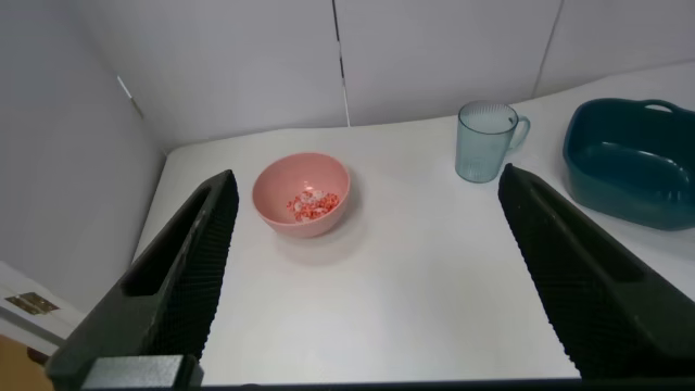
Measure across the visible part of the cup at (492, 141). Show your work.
True size ≈ 12.0 cm
Edge pixels: (489, 180), (495, 103)
Size in pixels = sqrt((495 - 489)^2 + (180 - 103)^2) = 77 px
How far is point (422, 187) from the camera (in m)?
0.585
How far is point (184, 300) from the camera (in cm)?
7.9
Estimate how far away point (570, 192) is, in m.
0.535
